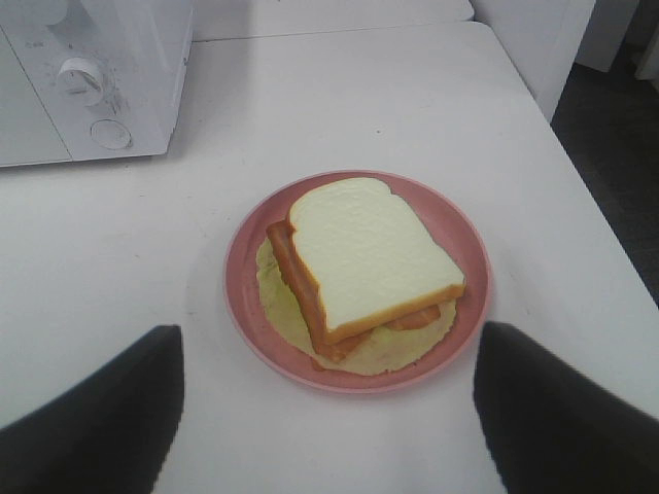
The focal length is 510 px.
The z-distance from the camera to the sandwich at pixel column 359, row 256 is 37.9 cm.
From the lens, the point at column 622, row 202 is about 140.4 cm away.
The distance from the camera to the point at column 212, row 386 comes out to 37.3 cm.
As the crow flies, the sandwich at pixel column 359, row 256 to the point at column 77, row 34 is 28.7 cm.
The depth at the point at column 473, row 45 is 66.4 cm.
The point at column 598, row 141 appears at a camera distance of 157.1 cm.
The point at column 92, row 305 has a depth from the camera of 42.2 cm.
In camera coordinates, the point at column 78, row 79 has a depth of 42.8 cm.
